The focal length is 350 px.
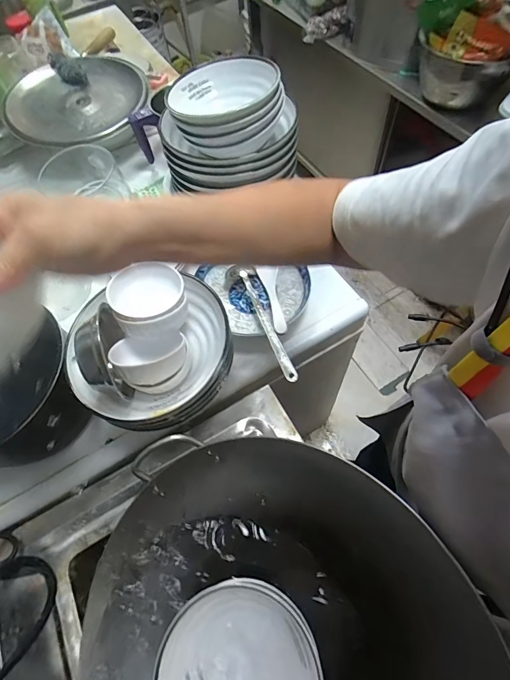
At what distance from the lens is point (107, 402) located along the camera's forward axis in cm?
47.6

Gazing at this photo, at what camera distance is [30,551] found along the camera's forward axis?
52.1 cm

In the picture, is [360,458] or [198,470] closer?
[198,470]

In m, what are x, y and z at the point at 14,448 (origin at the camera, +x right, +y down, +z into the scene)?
(-0.364, 0.165, 0.537)

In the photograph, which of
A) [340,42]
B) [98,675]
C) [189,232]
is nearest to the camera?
[189,232]

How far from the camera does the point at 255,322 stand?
0.63 metres

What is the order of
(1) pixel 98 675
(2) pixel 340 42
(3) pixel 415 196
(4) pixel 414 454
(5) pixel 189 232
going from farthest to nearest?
(2) pixel 340 42 > (1) pixel 98 675 > (4) pixel 414 454 > (5) pixel 189 232 > (3) pixel 415 196

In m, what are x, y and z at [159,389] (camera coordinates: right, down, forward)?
(-0.137, 0.072, 0.505)

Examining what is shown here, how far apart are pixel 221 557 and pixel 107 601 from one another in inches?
6.15

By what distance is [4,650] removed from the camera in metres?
0.39

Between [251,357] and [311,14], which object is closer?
[251,357]

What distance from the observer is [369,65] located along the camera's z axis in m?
1.11

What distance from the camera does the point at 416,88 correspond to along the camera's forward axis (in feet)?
3.35

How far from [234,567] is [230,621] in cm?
5.9

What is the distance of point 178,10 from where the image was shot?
2.07 meters

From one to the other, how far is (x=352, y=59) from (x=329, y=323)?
3.405 feet

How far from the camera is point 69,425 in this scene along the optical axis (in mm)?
575

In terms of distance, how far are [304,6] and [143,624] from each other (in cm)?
177.1

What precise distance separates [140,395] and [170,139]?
0.43 metres

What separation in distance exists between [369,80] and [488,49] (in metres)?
0.44

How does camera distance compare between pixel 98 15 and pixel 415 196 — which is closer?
pixel 415 196

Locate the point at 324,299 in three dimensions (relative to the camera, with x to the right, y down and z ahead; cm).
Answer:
(13.2, -7.6, 65.5)

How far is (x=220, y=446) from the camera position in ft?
1.48
